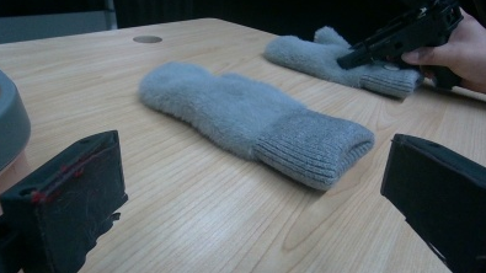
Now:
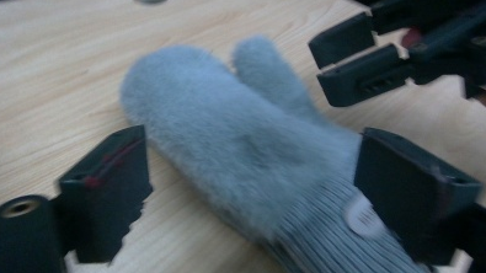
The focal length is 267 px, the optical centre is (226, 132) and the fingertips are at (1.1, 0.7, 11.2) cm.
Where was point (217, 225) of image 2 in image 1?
[220, 153]
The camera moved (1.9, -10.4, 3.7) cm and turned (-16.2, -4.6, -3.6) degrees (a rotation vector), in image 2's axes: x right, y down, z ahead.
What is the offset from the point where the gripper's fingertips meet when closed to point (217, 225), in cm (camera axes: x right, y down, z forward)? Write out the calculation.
In image 1: (220, 153)
Lens distortion: small
Without the rotation = (220, 153) rotated by (16.2, 4.6, 3.6) degrees = (243, 77)
Disparity in y = 77 - 225 = -148 px
Pixels from centre = 77 - 132 = -55 px
Depth = (focal length * move down - pixels from centre * move ahead) / disparity = (267 * (-10.4) - (-55) * 3.7) / (-148) = (-2776.8 - (-203.5)) / (-148) = -2573.3 / (-148) = 17.4 cm
Right of the camera = (x - centre x) * depth / focal length = (217 - 226) * 17.4 / 267 = -0.6 cm
Down from the camera = (y - centre y) * depth / focal length = (225 - 132) * 17.4 / 267 = 6.1 cm
Offset = (right, down, depth) - fingertips = (-0.6, 6.1, 17.4) - (1.1, 0.7, 11.2) = (-1.7, 5.4, 6.2) cm
Between the fingers? no
